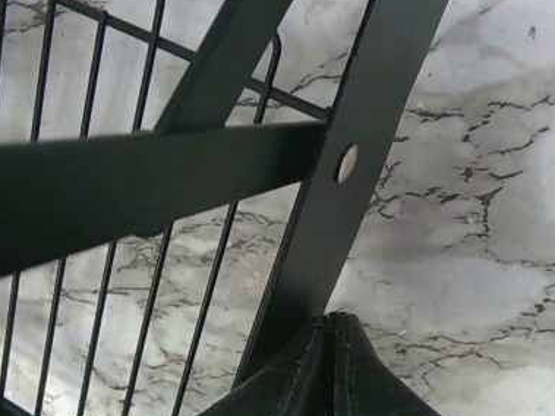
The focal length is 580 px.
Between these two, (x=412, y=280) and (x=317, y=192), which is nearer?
(x=317, y=192)

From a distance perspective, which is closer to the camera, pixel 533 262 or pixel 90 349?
pixel 533 262

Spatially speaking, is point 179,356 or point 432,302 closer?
point 432,302

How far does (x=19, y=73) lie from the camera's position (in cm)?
21.9

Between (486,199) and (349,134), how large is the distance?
50 millimetres

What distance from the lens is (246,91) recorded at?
183 mm

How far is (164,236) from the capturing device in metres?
0.206

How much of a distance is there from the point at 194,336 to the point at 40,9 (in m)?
0.123

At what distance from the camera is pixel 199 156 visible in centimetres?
9.7

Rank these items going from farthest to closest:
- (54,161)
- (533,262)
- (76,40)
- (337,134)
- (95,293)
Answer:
1. (95,293)
2. (76,40)
3. (533,262)
4. (337,134)
5. (54,161)

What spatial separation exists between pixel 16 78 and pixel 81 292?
3.18 inches

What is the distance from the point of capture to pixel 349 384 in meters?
0.092

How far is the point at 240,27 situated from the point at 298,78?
7.3 centimetres

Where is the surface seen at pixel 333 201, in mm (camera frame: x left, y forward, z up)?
(-14, 139, 1)

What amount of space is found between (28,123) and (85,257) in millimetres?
52

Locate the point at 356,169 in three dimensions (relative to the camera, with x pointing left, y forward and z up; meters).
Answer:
(-0.020, 0.144, 0.010)

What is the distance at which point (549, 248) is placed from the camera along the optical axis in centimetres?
15.1

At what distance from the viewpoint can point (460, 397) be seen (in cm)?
17.1

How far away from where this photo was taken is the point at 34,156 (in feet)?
0.234

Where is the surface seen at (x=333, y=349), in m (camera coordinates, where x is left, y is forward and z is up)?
(-0.011, 0.115, -0.029)

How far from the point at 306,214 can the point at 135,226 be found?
0.161 feet

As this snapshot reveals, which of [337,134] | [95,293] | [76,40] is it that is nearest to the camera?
[337,134]

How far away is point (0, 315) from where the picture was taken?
0.252 m
